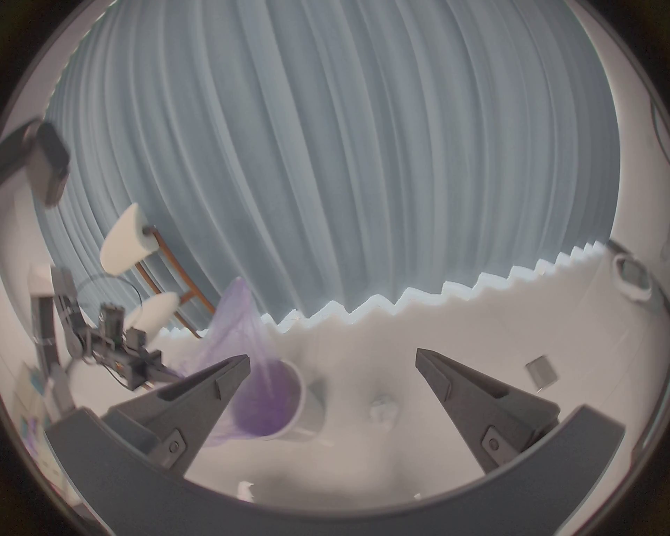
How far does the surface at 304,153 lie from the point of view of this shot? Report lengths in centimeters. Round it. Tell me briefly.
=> Roughly 46 cm.
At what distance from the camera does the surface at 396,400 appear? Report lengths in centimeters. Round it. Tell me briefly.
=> Close to 48 cm.
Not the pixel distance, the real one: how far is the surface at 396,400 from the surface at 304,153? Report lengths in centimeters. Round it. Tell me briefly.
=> The distance is about 81 cm.
